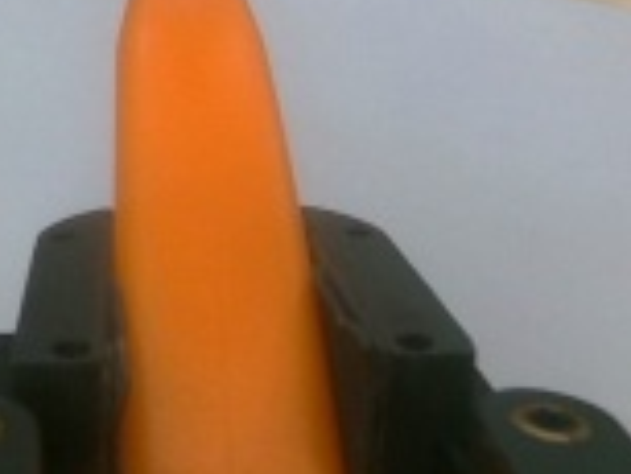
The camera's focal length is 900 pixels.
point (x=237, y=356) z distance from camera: 0.089 meters
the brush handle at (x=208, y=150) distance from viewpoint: 0.111 meters
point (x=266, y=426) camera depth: 0.085 meters
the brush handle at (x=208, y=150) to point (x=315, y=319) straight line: 0.029 meters
